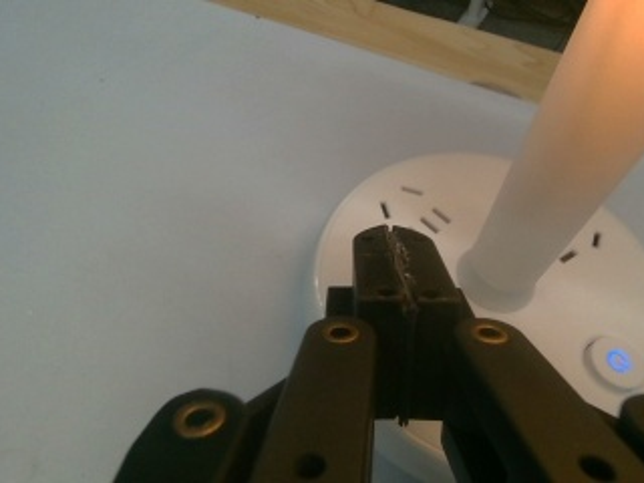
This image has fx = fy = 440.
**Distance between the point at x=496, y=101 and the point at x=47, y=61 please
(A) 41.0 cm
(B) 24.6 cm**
(B)

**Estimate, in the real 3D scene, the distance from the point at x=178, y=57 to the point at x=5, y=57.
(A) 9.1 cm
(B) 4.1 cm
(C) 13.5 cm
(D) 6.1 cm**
(A)

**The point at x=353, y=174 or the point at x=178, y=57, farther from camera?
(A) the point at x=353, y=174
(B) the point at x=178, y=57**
(B)

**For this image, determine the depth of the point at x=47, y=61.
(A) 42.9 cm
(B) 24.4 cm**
(B)

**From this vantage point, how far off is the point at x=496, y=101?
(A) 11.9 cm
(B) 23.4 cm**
(B)

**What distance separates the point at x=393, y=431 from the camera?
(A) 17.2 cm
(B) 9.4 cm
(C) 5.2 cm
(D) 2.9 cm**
(B)

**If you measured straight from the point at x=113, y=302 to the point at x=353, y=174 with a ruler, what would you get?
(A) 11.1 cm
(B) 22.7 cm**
(A)

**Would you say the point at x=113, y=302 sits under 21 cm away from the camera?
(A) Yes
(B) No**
(A)

